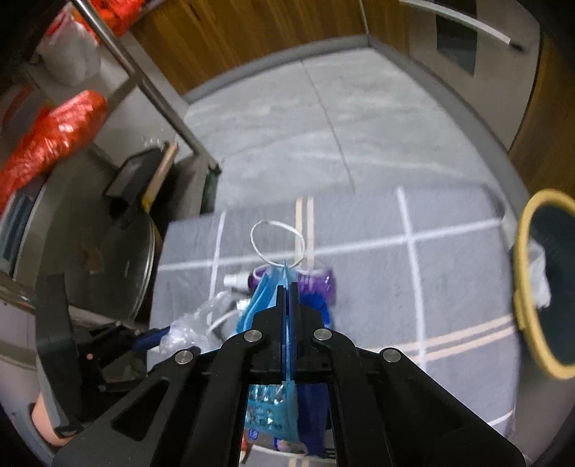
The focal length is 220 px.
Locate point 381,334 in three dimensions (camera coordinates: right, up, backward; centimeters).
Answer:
(9.4, -9.8, -19.3)

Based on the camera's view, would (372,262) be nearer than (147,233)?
Yes

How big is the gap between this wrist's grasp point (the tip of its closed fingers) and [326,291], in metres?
0.083

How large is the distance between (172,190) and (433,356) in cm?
70.7

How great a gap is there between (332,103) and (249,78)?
693 mm

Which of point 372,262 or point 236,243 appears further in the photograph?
point 236,243

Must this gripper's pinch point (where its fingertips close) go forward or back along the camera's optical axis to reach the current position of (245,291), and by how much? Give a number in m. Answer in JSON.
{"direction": "forward", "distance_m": 0.113}

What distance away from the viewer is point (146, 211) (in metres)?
0.451

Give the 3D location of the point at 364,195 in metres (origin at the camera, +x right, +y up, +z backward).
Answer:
(0.094, 0.052, -0.260)

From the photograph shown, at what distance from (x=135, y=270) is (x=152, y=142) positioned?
1.521 ft

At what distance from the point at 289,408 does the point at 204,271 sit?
21.2 centimetres

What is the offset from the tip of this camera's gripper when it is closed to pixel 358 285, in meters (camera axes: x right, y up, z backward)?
(0.073, -0.015, -0.092)

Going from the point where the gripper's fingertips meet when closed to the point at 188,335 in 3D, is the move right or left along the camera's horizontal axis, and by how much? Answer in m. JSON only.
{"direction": "left", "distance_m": 0.103}

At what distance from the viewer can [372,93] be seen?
68.0 centimetres

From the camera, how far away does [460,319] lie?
16.5 cm

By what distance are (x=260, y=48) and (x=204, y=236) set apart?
1.202 meters

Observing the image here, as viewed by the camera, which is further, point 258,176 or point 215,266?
point 258,176

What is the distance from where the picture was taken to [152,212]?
0.583 metres

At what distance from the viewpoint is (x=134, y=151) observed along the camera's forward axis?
2.345ft

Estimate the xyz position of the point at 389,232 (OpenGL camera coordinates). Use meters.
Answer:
(0.114, 0.005, -0.232)

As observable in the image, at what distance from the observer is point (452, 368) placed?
0.148 metres

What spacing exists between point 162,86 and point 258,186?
1.019 metres

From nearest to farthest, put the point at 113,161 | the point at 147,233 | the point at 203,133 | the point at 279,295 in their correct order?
the point at 279,295
the point at 147,233
the point at 113,161
the point at 203,133

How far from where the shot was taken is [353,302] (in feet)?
0.708

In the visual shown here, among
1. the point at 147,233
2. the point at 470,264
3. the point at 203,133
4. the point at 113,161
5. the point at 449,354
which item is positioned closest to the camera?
the point at 449,354

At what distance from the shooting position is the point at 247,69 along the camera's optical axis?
3.330 feet

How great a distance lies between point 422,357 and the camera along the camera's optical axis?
6.55 inches
